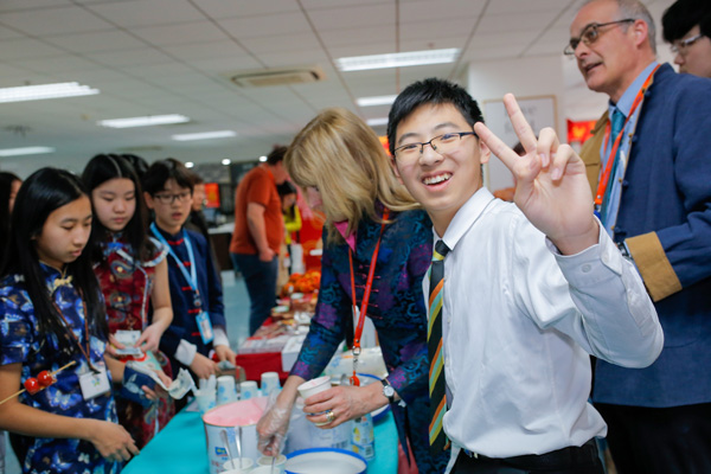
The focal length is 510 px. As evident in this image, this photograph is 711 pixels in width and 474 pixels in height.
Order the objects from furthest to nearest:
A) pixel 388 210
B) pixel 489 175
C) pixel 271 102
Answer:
pixel 271 102 > pixel 489 175 > pixel 388 210

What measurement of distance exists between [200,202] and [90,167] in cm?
260

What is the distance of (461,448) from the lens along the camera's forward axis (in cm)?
107

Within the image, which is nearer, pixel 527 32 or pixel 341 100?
pixel 527 32

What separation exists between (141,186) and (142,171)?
322mm

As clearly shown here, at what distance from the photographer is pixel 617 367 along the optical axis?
1418 mm

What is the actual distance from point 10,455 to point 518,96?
21.1 feet

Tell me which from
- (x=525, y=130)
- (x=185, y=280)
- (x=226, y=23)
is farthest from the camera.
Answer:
(x=226, y=23)

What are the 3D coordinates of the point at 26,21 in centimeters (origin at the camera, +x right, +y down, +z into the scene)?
(-275, -180, 425)

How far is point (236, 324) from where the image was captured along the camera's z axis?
21.6 ft

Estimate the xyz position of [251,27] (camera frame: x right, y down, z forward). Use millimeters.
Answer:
(-969, -1955, 4746)

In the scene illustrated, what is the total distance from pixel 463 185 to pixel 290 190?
198 inches

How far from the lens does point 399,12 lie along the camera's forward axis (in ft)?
15.3

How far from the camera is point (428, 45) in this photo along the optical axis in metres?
5.83

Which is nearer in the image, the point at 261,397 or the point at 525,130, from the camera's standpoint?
the point at 525,130

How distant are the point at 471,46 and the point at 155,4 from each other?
3576 millimetres

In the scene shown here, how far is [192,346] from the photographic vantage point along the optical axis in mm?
2277

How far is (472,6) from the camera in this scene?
4.62 meters

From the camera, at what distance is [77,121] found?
8906 mm

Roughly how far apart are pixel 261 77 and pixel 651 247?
6061 mm

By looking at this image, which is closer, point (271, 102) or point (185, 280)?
point (185, 280)

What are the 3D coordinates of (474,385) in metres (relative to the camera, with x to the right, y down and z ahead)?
(0.23, 0.29, 0.98)

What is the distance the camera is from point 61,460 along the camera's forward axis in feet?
5.25
